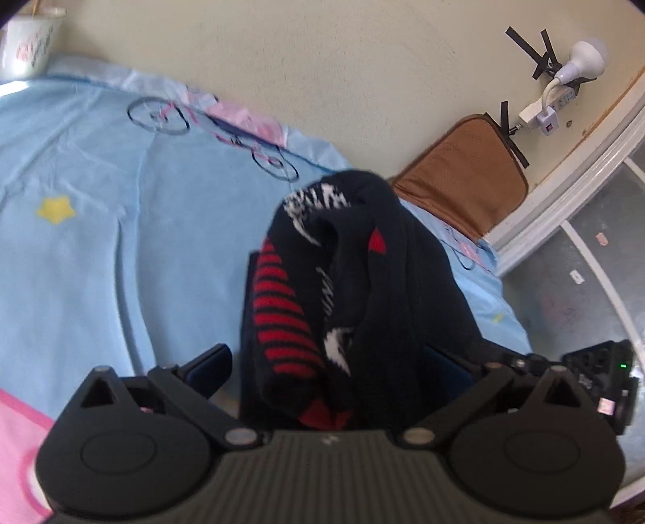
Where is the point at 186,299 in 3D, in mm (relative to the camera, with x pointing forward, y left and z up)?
(155, 80, -13)

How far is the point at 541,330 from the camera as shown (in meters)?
0.584

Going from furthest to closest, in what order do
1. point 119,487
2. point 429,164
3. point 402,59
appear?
1. point 429,164
2. point 402,59
3. point 119,487

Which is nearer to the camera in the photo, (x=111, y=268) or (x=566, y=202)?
(x=111, y=268)

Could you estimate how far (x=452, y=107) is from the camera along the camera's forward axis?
1.372 feet

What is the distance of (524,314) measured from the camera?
62.9 cm

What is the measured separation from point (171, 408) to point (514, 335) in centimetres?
56.2

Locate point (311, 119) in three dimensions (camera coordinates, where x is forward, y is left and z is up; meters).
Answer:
(0.399, 0.026, 0.232)

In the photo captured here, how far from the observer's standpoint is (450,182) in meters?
0.531

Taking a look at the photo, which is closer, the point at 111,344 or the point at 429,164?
the point at 111,344

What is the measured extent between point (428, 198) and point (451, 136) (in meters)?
0.143

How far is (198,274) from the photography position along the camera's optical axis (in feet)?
0.558

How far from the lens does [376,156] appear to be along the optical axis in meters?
0.478

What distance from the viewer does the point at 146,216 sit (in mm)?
168

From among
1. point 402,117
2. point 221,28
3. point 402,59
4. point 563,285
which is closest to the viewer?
point 221,28

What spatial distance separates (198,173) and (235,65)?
19.9 centimetres

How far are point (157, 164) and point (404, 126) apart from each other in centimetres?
38.6

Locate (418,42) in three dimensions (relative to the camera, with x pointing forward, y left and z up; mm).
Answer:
(321, -127, 336)

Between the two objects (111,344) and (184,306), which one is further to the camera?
(184,306)

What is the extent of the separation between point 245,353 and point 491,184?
61.3 centimetres

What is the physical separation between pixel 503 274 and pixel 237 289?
2.341 feet

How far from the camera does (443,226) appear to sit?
0.568 meters

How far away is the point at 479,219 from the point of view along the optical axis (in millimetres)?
645
